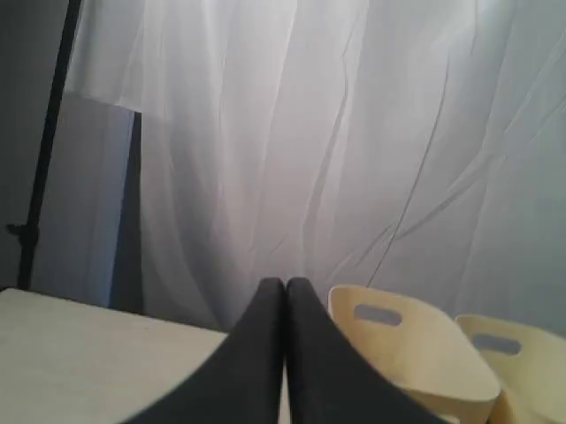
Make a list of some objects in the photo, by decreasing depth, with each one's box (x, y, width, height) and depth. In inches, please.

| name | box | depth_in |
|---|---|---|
| black metal pole | [7, 0, 74, 291] | 32.0 |
| white curtain | [69, 0, 497, 334] | 31.1 |
| beige plastic bin | [456, 315, 110, 109] | 26.2 |
| beige plastic bin | [329, 286, 172, 138] | 25.6 |

